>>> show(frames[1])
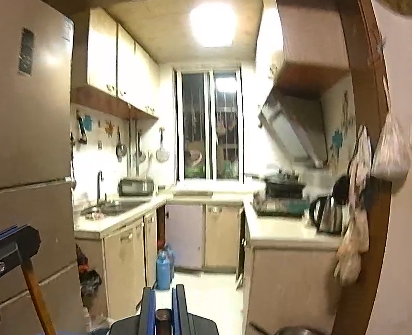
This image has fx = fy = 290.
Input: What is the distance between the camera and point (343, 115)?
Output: In this image, the depth of point (343, 115) is roughly 1.59 m.
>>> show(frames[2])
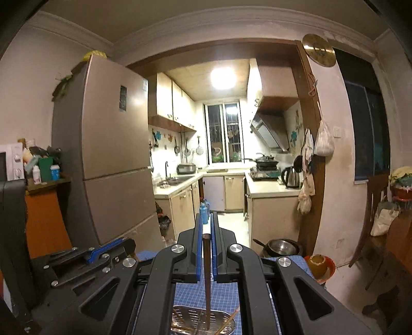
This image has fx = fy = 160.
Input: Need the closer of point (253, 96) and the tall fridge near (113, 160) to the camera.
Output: Of point (253, 96) and the tall fridge near (113, 160), the lower depth value goes to the tall fridge near (113, 160).
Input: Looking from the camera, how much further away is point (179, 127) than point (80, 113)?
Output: How much farther point (179, 127) is than point (80, 113) from the camera: 2.14 m.
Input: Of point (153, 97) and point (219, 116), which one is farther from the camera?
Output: Looking at point (219, 116) and point (153, 97), the one further back is point (219, 116).
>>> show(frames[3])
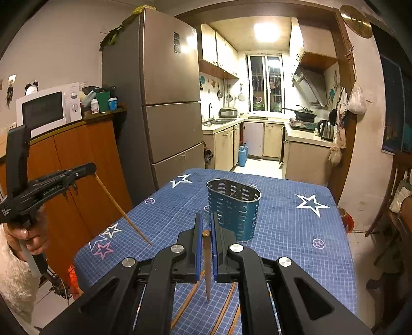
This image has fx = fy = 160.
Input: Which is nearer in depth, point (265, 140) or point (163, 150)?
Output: Looking at point (265, 140) and point (163, 150), the camera sits closer to point (163, 150).
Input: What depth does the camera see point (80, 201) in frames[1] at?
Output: The range from the camera to point (80, 201) in frames[1] is 2.23 m.
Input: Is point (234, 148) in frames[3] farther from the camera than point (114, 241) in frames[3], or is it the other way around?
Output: From the camera's viewpoint, the farther of point (234, 148) in frames[3] and point (114, 241) in frames[3] is point (234, 148) in frames[3].
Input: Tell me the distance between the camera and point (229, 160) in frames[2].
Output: The distance from the camera to point (229, 160) in frames[2] is 3.43 m.
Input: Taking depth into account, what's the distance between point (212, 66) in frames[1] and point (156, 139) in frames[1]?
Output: The estimated distance from point (156, 139) in frames[1] to point (212, 66) in frames[1] is 1.10 m.
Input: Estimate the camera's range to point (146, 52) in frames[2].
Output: Relative to the camera, point (146, 52) in frames[2] sits at a depth of 1.11 m.
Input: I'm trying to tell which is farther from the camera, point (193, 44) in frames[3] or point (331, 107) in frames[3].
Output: Of point (193, 44) in frames[3] and point (331, 107) in frames[3], the more distant from the viewpoint is point (331, 107) in frames[3].
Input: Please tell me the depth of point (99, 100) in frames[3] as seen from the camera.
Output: From the lens, point (99, 100) in frames[3] is about 0.71 m away.
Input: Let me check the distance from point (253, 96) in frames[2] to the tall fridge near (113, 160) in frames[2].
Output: A straight line from point (253, 96) in frames[2] to the tall fridge near (113, 160) in frames[2] would be 1.81 m long.
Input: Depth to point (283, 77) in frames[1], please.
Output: The image puts point (283, 77) in frames[1] at a depth of 1.65 m.
